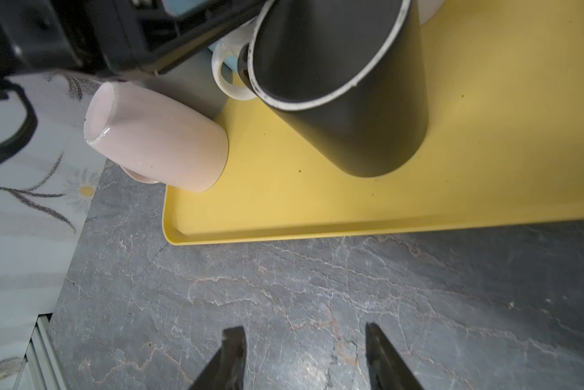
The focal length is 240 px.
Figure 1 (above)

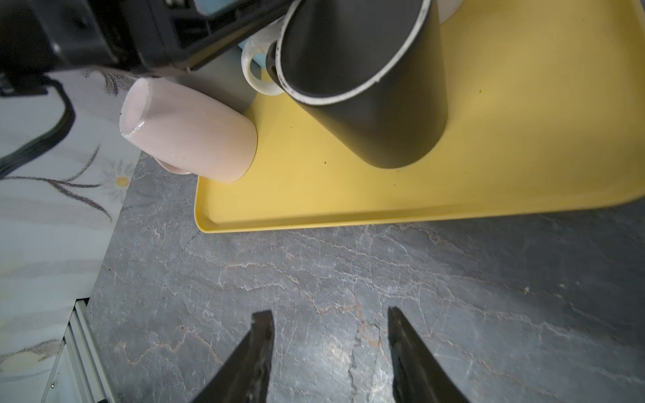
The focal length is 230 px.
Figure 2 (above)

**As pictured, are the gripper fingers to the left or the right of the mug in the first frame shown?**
Right

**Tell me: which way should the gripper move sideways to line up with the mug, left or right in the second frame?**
Left

